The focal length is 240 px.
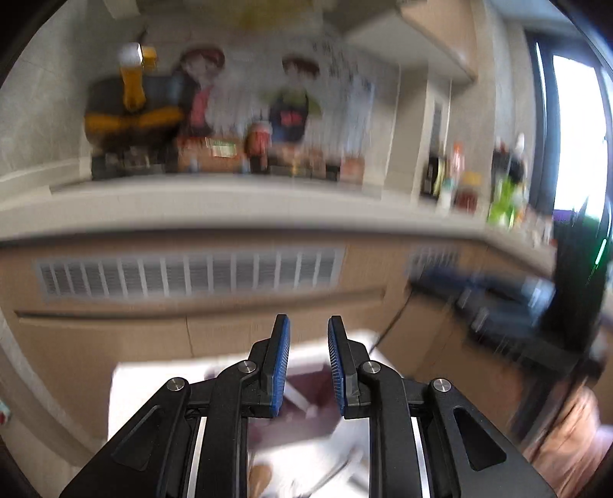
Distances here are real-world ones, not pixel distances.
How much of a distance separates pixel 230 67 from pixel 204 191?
2.365 ft

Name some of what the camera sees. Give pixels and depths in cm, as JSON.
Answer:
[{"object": "purple caddy", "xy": [306, 387], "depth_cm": 31.9}]

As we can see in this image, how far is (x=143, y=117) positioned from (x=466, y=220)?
32.31 inches

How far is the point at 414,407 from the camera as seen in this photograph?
0.062 meters

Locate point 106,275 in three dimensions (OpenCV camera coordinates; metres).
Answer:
(-0.313, 0.025, 0.268)

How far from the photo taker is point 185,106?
39.4cm

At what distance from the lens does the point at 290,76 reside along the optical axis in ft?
2.351

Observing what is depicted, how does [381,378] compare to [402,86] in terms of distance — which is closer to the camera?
[381,378]

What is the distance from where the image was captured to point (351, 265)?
1.518ft

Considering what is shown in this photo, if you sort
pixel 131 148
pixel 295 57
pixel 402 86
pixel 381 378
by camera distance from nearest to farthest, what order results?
pixel 381 378 < pixel 131 148 < pixel 295 57 < pixel 402 86

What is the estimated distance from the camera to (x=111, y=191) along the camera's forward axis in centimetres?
21.3

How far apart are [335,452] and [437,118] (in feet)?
4.091

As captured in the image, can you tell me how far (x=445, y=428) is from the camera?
0.044 m

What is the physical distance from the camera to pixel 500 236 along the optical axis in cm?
55.3

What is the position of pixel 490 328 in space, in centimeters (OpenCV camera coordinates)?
(9.9, 3.7, 9.5)

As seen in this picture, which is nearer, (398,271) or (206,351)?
(206,351)

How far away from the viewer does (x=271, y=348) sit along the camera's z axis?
89 millimetres

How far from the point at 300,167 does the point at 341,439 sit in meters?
0.627
